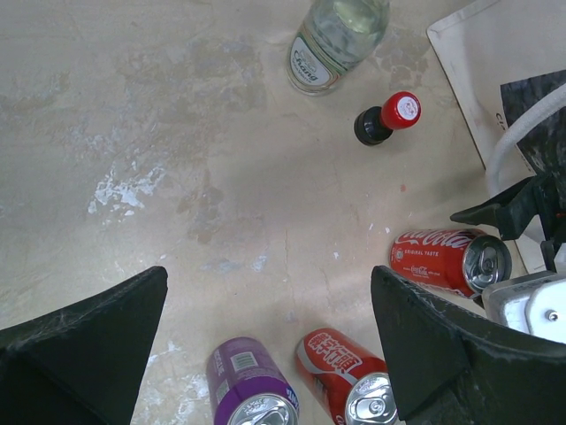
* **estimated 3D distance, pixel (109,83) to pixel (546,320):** 0.392 m
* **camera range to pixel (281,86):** 0.378 m
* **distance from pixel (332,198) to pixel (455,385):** 0.318 m
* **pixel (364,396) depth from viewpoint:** 0.266 m
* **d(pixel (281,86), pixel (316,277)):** 0.214 m
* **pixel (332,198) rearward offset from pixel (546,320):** 0.205 m
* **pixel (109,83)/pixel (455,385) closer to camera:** Pixel (455,385)
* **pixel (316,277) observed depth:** 0.381 m
